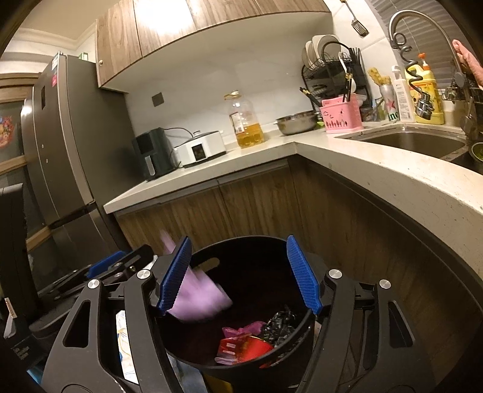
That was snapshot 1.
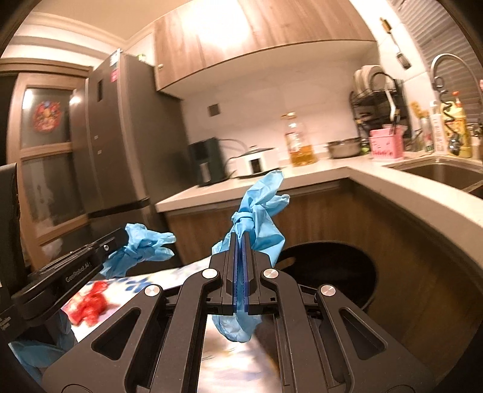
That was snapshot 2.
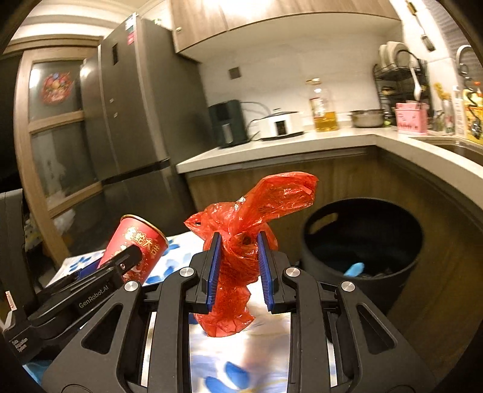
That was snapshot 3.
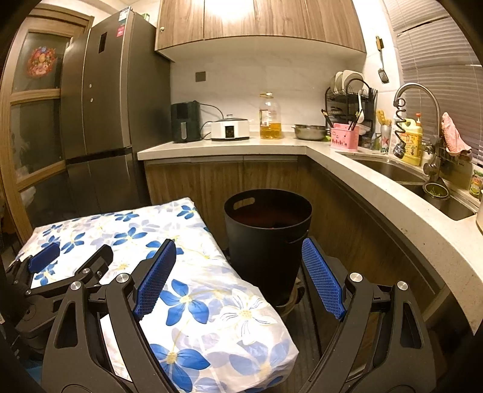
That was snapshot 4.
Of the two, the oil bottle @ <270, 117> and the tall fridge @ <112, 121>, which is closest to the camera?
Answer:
tall fridge
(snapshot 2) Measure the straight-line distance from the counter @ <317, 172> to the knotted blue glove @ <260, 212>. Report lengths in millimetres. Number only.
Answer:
661
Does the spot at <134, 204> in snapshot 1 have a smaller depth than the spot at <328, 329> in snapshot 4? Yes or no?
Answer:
No
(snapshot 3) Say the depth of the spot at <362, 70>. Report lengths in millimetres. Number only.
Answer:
875
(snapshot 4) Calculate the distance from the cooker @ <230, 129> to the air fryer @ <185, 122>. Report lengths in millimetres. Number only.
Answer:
332
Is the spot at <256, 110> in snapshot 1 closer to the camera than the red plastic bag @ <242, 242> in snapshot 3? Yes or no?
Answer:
No
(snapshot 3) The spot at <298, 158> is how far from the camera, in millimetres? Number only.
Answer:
759
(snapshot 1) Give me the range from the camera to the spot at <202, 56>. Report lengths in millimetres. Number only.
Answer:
1009
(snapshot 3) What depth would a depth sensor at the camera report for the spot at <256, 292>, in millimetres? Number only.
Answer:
277
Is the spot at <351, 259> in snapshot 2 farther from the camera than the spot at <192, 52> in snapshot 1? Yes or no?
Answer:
No
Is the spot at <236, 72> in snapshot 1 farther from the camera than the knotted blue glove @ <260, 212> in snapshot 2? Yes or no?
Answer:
Yes
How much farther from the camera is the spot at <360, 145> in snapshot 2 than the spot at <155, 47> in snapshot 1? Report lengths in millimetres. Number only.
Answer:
216
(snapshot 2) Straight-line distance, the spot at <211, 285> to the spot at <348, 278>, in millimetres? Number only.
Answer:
357
